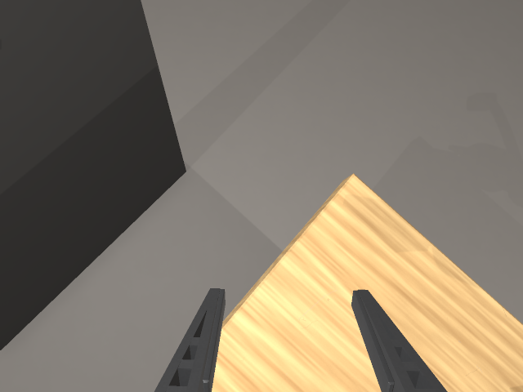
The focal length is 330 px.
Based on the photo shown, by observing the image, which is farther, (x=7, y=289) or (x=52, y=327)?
(x=52, y=327)

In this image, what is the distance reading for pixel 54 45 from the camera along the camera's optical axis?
32.7cm

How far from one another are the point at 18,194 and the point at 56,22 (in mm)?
257

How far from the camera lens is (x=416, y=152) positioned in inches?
46.00

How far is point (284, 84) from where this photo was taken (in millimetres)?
1151

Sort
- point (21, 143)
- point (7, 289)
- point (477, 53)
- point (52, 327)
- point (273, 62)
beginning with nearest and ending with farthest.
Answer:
point (21, 143), point (7, 289), point (52, 327), point (273, 62), point (477, 53)

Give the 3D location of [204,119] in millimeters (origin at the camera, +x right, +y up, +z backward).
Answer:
(-189, 250, -1079)

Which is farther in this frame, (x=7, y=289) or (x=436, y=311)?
(x=7, y=289)

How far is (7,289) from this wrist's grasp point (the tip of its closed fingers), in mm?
723

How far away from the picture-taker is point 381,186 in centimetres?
112.0

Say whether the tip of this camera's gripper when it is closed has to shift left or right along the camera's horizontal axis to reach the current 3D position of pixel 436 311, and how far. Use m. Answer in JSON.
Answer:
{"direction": "right", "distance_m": 0.146}

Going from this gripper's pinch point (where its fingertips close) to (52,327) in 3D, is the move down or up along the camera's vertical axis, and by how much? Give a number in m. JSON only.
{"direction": "down", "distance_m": 0.315}

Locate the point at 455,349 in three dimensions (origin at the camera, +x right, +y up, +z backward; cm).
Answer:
(17.1, -13.5, -29.0)

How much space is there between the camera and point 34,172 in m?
0.445

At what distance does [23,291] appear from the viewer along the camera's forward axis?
0.700 metres

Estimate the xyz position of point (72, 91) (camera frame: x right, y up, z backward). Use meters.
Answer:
(-0.226, 0.124, -0.393)

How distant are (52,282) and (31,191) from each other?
1.409 feet

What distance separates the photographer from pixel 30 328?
2.891 feet

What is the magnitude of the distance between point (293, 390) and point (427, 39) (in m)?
1.422

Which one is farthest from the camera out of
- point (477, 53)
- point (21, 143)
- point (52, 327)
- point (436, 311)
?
point (477, 53)

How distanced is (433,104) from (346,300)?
117.7 cm

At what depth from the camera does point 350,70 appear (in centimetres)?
120.2

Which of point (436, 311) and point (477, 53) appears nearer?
point (436, 311)

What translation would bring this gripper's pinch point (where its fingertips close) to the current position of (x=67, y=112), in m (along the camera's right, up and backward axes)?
(-0.253, 0.144, -0.283)

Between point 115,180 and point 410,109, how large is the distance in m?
1.037

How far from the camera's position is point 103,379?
2.889ft

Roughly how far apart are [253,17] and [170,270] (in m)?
0.923
